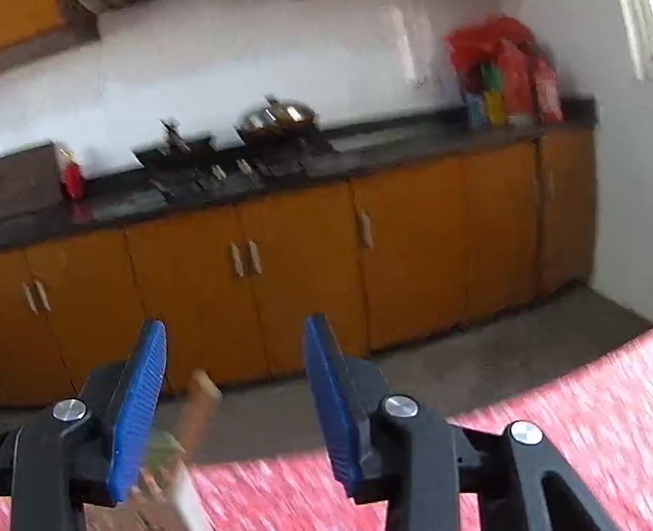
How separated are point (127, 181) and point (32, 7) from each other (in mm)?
878

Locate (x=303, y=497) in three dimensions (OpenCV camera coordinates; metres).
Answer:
(-0.012, 0.239, 0.398)

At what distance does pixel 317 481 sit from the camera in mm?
420

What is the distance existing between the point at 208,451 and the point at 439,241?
1.074m

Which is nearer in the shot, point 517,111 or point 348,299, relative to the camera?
point 348,299

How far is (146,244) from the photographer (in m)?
1.313

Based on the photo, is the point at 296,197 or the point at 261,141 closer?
the point at 296,197

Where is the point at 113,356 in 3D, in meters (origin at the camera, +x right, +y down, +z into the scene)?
(-0.762, 0.354, 1.419)

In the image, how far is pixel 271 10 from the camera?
1.667m

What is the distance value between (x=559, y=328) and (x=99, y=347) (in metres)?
1.823

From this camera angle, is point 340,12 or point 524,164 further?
point 340,12

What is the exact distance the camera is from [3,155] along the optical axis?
1.532 m

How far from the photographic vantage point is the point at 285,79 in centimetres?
178.1

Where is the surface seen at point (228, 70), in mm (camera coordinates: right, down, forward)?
(-407, -850, 1711)

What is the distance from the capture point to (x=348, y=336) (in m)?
1.595

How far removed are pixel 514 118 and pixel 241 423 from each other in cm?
166.4

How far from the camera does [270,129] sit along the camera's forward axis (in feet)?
4.818

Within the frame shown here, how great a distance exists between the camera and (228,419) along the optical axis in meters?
1.431

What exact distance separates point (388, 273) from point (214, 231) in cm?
63.0

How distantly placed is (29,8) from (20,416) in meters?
1.684

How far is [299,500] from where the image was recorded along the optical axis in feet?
1.298

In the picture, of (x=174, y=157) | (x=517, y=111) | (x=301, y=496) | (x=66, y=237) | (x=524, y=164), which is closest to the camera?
(x=301, y=496)

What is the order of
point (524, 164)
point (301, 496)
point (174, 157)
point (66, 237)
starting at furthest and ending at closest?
point (524, 164) → point (174, 157) → point (66, 237) → point (301, 496)
